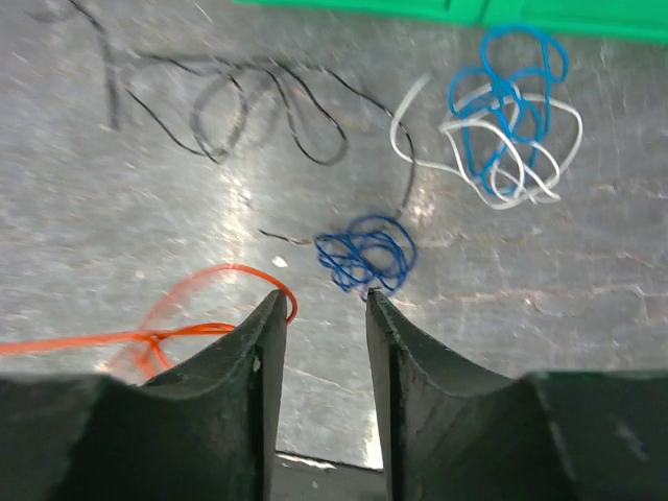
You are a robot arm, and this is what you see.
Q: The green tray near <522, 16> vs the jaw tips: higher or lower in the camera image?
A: higher
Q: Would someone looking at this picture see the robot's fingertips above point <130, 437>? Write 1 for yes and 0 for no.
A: 1
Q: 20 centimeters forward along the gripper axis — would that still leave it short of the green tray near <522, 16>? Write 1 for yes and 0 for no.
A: 0
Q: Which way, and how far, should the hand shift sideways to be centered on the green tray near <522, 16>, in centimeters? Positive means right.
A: 8.8
